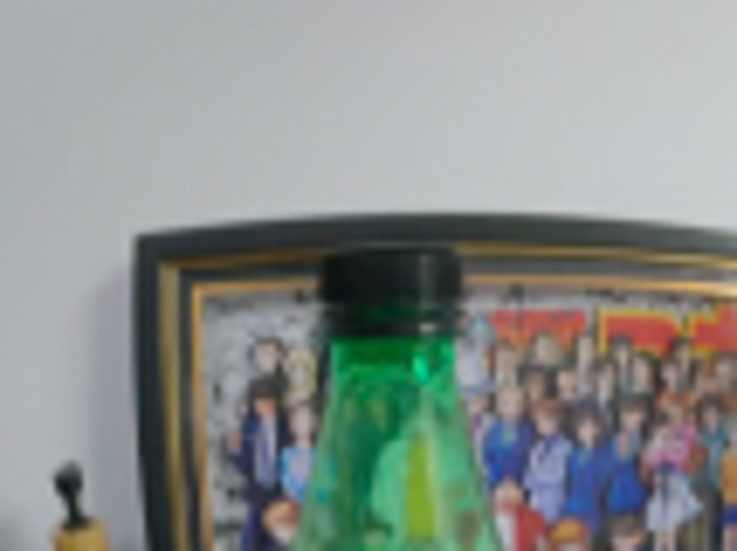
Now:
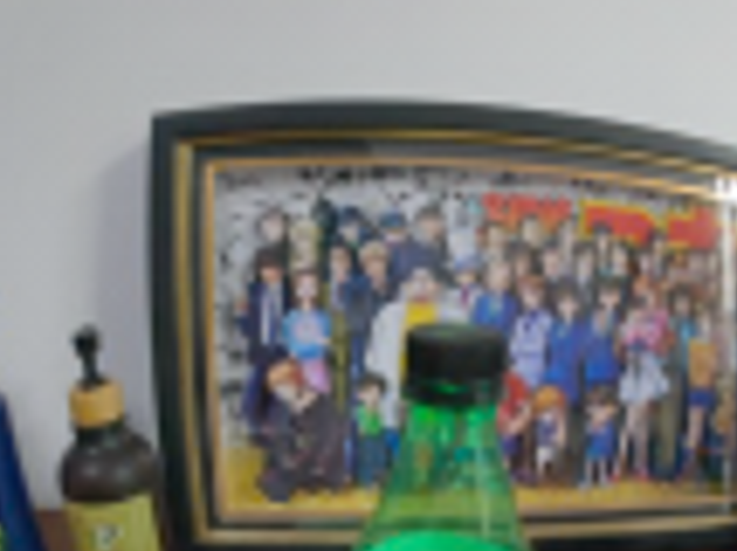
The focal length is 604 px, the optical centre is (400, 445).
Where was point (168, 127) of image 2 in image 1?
[154, 249]
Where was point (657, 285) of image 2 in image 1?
[684, 398]
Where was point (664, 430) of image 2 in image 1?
out of view
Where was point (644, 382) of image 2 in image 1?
[672, 505]
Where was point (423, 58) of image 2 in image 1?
[422, 163]
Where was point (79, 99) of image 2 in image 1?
[68, 213]
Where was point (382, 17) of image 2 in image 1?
[376, 119]
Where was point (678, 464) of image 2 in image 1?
out of view
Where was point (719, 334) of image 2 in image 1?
out of view
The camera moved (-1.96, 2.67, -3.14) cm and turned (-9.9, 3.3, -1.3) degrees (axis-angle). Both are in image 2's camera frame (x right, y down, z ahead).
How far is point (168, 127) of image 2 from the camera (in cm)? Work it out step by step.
Same point in image 1: (154, 249)
Lens distortion: too large to triangulate
Estimated depth ~ 36.1 cm
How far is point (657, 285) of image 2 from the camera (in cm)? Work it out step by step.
Same point in image 1: (684, 398)
Lens distortion: too large to triangulate
Estimated depth ~ 43.8 cm
